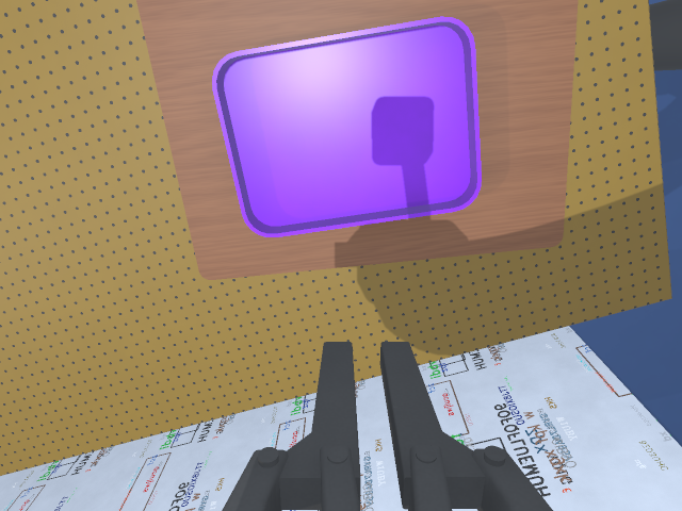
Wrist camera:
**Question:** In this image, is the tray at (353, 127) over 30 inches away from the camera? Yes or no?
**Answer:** No

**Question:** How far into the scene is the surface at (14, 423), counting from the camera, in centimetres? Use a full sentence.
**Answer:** From the lens, the surface at (14, 423) is about 56.3 centimetres away.

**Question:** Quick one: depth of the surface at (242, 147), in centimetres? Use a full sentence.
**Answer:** The surface at (242, 147) is at a depth of 44.3 centimetres.

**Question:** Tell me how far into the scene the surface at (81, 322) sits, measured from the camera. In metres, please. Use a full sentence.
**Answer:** The surface at (81, 322) lies at roughly 0.514 metres from the camera.

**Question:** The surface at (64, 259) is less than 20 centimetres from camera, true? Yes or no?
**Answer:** No

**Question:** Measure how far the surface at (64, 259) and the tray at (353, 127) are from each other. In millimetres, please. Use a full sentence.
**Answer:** The Euclidean distance from the surface at (64, 259) to the tray at (353, 127) measures 332 millimetres.

